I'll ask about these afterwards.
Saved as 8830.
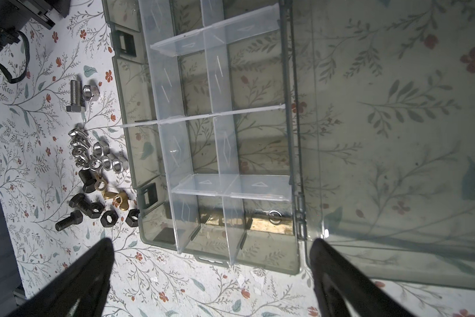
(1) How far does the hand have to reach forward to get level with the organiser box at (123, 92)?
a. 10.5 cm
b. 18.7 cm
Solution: b
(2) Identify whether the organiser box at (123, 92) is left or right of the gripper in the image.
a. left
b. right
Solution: a
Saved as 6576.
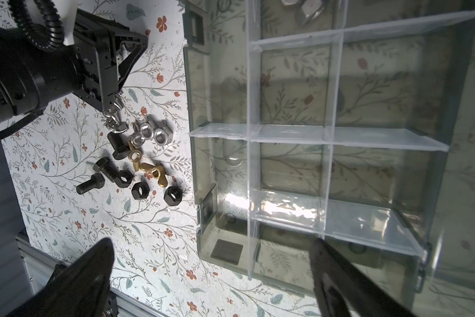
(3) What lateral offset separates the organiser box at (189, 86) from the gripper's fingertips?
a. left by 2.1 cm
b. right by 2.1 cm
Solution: a
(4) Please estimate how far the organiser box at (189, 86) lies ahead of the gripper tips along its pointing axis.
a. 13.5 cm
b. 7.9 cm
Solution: a
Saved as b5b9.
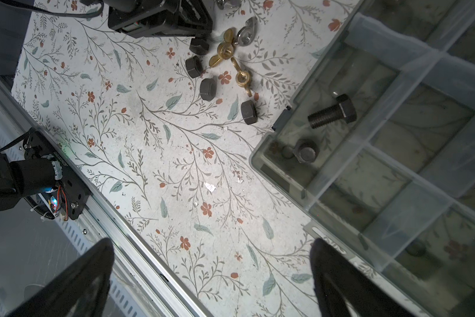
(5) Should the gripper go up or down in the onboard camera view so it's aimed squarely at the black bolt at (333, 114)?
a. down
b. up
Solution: b
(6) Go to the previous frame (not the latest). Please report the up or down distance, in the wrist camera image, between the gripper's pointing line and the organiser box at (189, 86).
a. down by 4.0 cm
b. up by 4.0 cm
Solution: b
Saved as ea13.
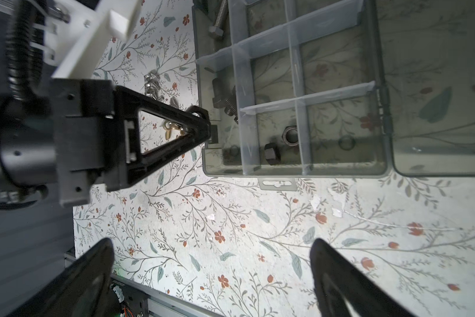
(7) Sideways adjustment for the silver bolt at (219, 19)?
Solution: Right by 1.4 cm
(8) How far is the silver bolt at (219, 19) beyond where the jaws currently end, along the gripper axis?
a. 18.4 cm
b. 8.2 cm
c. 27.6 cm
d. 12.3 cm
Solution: c
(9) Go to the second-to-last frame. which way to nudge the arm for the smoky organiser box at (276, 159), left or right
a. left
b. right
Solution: b
